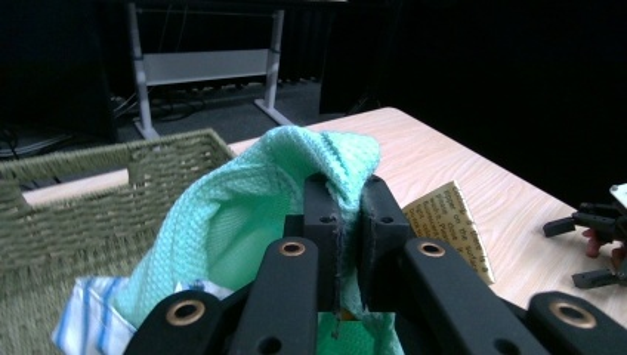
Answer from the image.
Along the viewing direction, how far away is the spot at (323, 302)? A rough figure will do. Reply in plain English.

The estimated depth of the spot at (323, 302) from the camera is 8 centimetres.

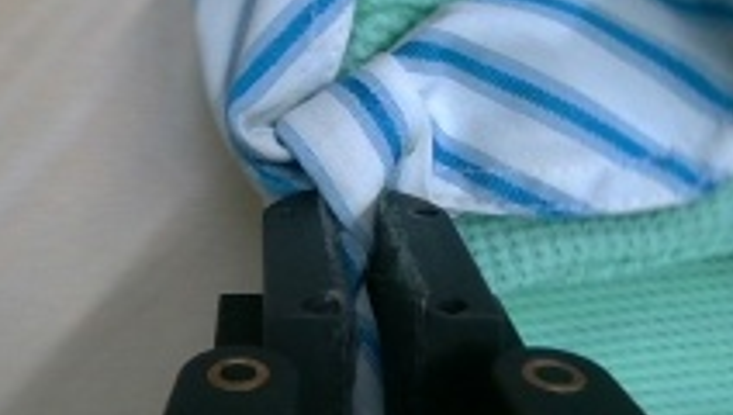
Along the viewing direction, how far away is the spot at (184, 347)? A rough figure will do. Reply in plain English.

The estimated depth of the spot at (184, 347) from the camera is 12 centimetres.

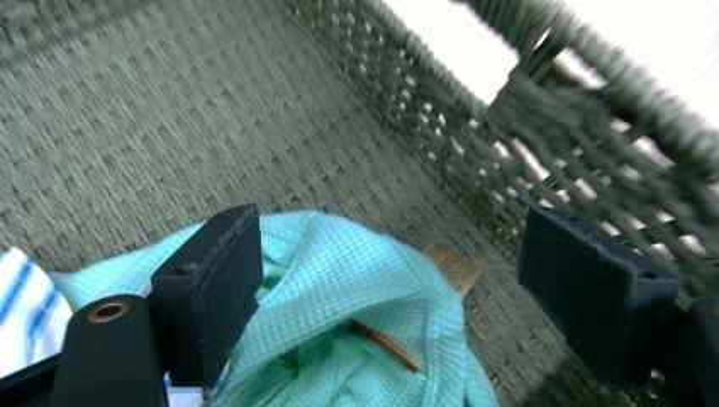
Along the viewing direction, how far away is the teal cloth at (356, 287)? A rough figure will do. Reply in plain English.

The estimated depth of the teal cloth at (356, 287) from the camera is 14 centimetres.

